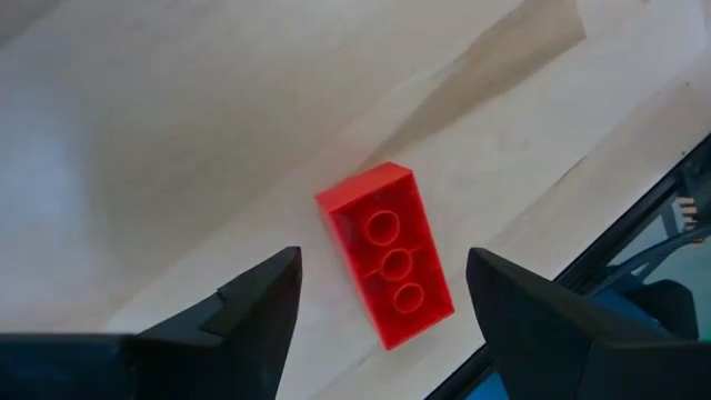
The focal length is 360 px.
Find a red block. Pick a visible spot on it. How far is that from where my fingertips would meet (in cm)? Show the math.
Where the fingertips would meet: at (391, 266), depth ≈ 11.0 cm
Red block: at (371, 206), depth ≈ 12.7 cm
Ahead = object depth − fingertip depth = 12.7 − 11.0 = 1.7 cm
Right of the fingertips ≈ -0.5 cm
Down from the fingertips ≈ -1.8 cm
Total distance = √(ahead² + right² + down²) = √(1.7² + (-0.5)² + (-1.8)²) = 2.5 cm
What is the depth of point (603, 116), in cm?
18.1
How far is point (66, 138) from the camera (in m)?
0.111
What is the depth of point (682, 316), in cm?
23.6
